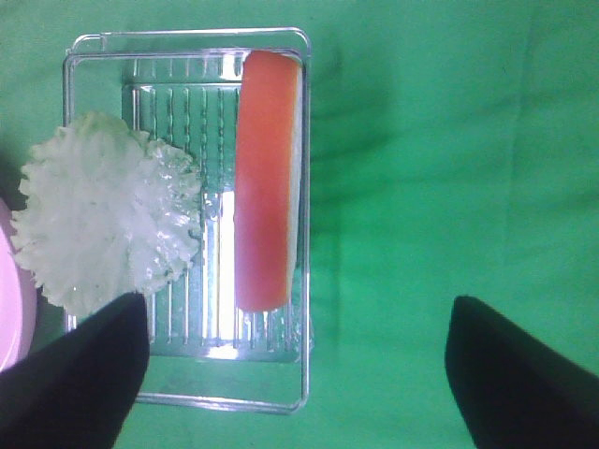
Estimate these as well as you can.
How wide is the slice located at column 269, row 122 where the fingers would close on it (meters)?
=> 0.024 m
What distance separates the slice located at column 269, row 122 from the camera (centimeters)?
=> 16.3 cm
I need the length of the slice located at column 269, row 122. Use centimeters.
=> 9.4 cm
